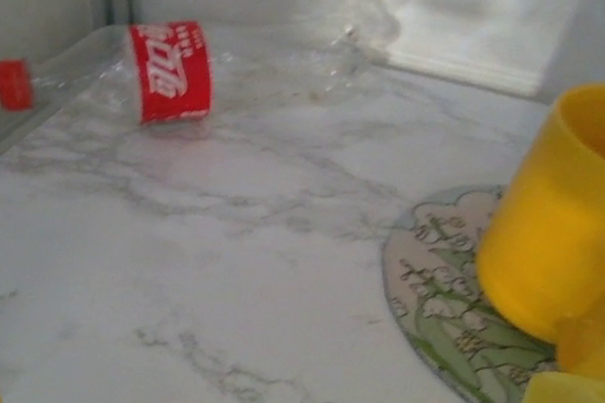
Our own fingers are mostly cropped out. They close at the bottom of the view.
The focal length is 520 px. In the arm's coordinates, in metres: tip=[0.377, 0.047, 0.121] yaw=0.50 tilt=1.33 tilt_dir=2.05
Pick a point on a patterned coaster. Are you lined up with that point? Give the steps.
Patterned coaster: pixel (485, 358)
Spot straight below the gripper: below the image
Error right in the image ≈ 0.111 m
Error up in the image ≈ 0.087 m
Image right, in the arm's axes = (cos(yaw), sin(yaw)) = (cos(0.50), sin(0.50)) = (0.878, 0.479)
Image up, in the arm's axes = (-sin(yaw), cos(yaw)) = (-0.479, 0.878)
Move = error right · image right + error up · image up = 0.111 · (0.878, 0.479) + 0.087 · (-0.479, 0.878) = (0.056, 0.130) m
Goal = tip + move = (0.377, 0.047) + (0.056, 0.130) = (0.433, 0.177) m
Distance to move = √(0.056² + 0.130²) = 0.142 m
Lined up (within 0.02 m)? 0.142 ≥ 0.02, so no
